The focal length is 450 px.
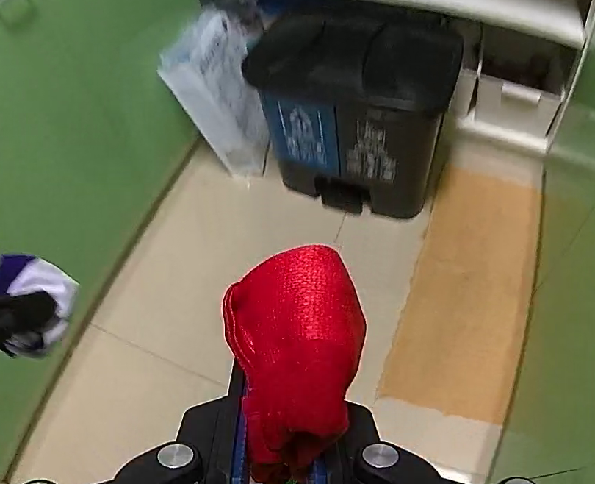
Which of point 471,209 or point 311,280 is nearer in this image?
point 311,280

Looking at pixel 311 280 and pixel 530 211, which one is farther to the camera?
pixel 530 211

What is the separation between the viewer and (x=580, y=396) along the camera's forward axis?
0.444 metres

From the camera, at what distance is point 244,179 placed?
3.825 feet

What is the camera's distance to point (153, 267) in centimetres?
105.1

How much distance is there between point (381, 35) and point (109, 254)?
77.8 cm

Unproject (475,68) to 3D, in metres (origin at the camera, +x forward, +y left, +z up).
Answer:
(0.977, -0.431, 0.418)

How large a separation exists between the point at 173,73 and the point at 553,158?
2.911 feet

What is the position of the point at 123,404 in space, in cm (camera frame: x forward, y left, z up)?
(87.0, 36.9, -34.4)

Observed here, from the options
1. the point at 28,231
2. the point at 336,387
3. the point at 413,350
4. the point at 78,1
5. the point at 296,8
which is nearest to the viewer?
the point at 336,387

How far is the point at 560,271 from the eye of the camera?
69.3 centimetres

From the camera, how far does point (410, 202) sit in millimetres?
990

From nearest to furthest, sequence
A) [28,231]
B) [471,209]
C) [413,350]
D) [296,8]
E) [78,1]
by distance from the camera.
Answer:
[78,1], [28,231], [413,350], [296,8], [471,209]

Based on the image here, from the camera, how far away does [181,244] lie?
107.7 centimetres

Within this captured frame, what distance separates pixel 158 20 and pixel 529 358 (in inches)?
40.89

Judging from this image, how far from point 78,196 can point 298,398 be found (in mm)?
908

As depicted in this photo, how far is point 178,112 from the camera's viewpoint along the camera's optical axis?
3.603 ft

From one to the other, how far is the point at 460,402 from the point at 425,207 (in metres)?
0.465

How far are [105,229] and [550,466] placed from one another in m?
0.961

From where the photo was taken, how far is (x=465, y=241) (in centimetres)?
98.8

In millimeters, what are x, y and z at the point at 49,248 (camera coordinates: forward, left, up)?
(808, 494, -9)

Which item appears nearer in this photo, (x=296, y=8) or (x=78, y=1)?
(x=78, y=1)

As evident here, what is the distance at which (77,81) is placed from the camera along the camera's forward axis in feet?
2.457
